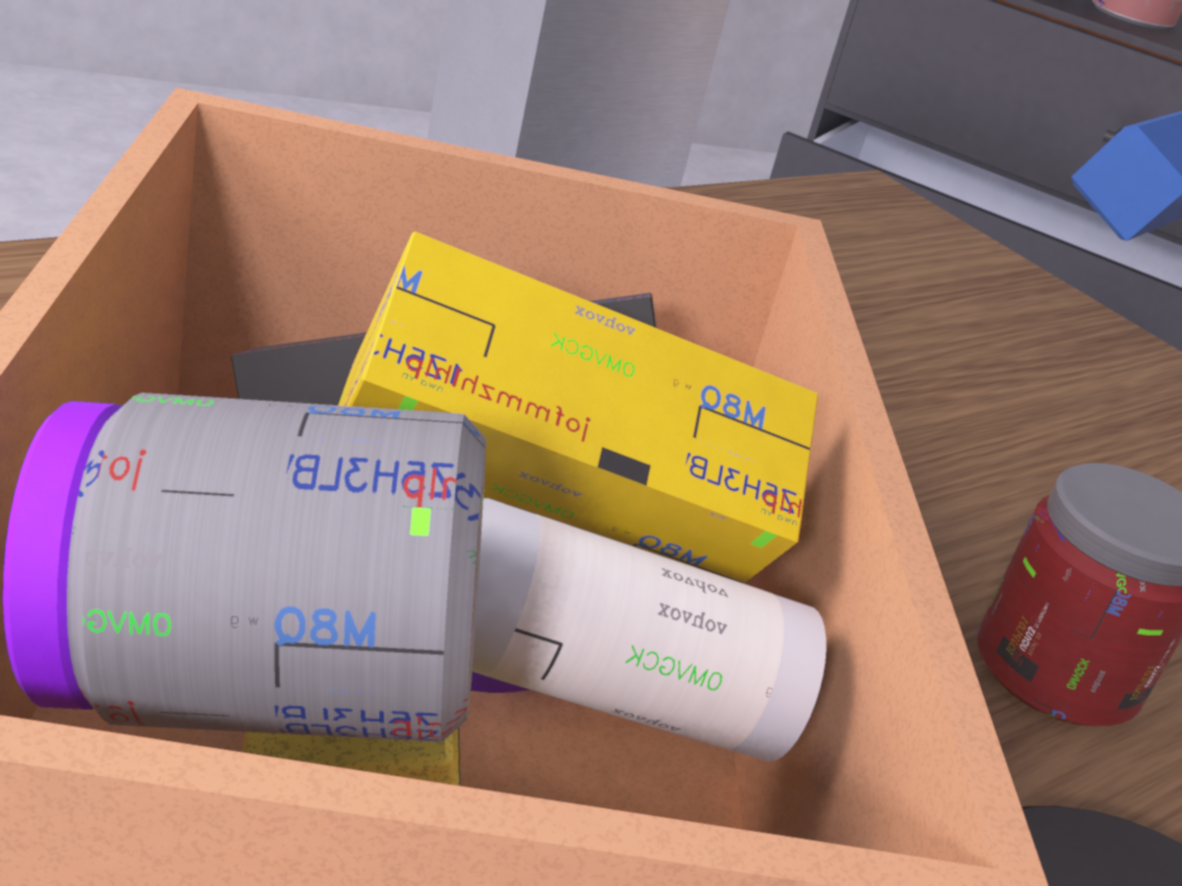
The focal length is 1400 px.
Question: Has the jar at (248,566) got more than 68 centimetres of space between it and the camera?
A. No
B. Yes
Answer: A

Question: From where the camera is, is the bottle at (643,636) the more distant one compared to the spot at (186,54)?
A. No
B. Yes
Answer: A

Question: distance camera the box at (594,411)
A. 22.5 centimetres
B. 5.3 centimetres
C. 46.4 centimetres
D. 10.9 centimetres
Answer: C

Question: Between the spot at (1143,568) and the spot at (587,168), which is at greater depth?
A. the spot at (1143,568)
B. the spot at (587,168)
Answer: B

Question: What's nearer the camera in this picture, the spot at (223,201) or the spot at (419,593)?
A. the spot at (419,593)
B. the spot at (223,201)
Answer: A

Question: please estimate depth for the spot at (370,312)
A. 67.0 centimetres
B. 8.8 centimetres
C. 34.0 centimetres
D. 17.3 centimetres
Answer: A

